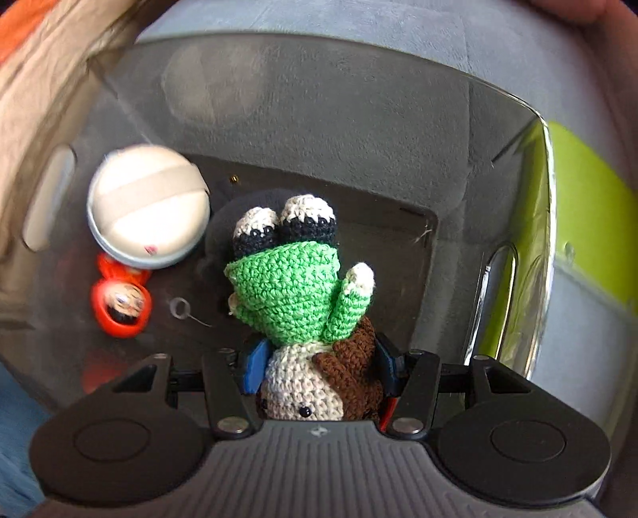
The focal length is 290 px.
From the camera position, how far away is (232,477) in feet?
0.141

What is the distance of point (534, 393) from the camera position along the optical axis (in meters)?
0.061

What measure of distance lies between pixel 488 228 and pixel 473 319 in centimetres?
8.8

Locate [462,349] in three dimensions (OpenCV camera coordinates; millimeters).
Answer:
(123, 65, 234)

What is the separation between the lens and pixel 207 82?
0.289 m

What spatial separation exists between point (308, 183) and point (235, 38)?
0.269m

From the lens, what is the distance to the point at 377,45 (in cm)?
28.5

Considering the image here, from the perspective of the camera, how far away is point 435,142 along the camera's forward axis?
26.4 centimetres

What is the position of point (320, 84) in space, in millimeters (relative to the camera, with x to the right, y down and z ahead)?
(-2, -213, 281)

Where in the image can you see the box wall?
[586, 223]

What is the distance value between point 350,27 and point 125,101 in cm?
33.1

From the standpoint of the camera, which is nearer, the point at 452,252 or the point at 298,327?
the point at 298,327

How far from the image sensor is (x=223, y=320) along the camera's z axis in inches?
9.62

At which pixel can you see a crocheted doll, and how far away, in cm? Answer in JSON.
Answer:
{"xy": [303, 295], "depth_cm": 11.8}

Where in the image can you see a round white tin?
(150,205)

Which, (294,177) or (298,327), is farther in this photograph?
(294,177)

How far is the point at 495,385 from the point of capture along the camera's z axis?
0.078 m

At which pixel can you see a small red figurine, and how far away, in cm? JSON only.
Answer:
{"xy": [120, 305], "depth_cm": 19.9}

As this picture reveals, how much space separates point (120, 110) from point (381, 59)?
355 mm

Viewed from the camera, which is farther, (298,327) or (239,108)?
(239,108)

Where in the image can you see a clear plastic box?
(359,120)

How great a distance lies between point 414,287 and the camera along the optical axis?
0.815ft
